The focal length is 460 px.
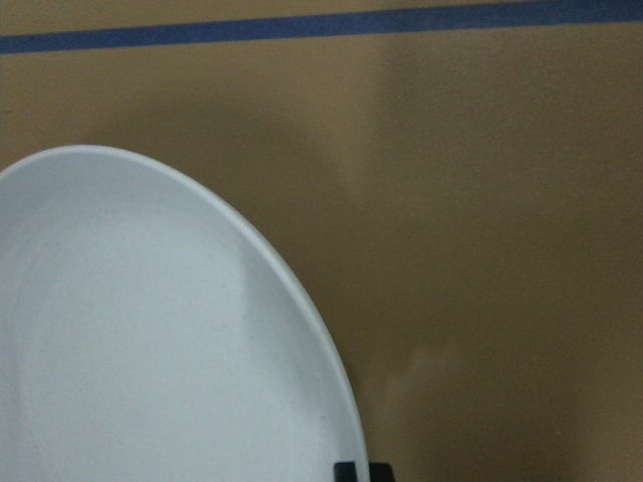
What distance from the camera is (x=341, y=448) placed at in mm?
162

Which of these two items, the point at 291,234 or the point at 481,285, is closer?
the point at 481,285

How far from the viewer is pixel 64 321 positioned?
0.671 ft

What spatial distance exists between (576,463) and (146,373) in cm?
18.8

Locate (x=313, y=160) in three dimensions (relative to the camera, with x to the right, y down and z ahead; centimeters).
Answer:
(-0.4, -3.8, 22.4)

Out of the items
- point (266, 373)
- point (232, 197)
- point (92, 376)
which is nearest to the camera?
point (266, 373)

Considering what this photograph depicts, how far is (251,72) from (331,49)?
4.1 cm

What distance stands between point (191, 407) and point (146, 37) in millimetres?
188

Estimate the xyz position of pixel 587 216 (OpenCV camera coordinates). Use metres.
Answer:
(0.111, -0.010, 0.194)

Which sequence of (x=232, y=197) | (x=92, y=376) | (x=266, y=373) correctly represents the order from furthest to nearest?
(x=232, y=197), (x=92, y=376), (x=266, y=373)

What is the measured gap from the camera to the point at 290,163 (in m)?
0.23

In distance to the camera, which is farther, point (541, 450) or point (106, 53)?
point (106, 53)

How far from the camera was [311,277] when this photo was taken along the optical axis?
8.89 inches

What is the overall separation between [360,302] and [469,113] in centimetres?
9.9

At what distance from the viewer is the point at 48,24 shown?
0.860 ft

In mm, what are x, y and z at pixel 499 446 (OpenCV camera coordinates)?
(80, 93, 208)

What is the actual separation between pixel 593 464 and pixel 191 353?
0.18 metres

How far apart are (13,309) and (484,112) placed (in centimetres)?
22.8

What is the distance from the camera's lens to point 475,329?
0.21 meters

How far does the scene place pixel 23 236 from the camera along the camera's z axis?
0.651 ft

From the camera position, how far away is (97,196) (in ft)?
0.61

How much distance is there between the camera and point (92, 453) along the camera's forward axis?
0.676ft

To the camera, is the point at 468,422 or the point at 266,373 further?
the point at 468,422
